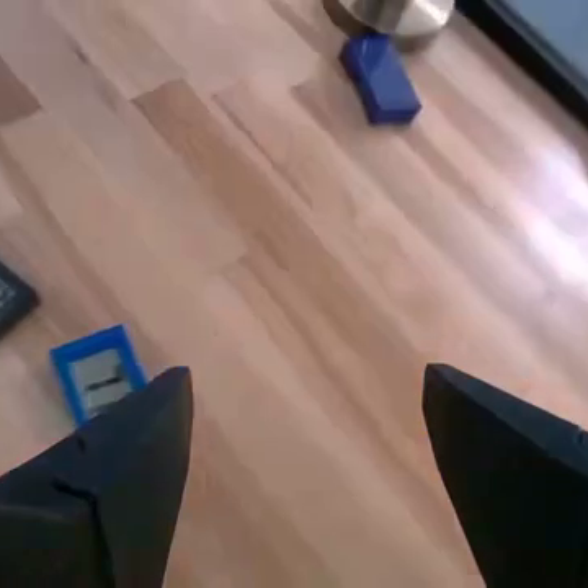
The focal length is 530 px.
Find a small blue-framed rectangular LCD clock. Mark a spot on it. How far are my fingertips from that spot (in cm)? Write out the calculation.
Where the fingertips would meet: pixel (321, 383), depth ≈ 10.9 cm
Small blue-framed rectangular LCD clock: pixel (97, 365), depth ≈ 24.0 cm
Ahead = object depth − fingertip depth = 24.0 − 10.9 = 13.1 cm
Right of the fingertips ≈ -8.9 cm
Down from the fingertips ≈ 1.4 cm
Straight-line distance = √(ahead² + right² + down²) = √(13.1² + (-8.9)² + 1.4²) = 15.9 cm
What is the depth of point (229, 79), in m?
0.341
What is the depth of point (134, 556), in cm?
7.2
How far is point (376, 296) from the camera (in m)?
0.304
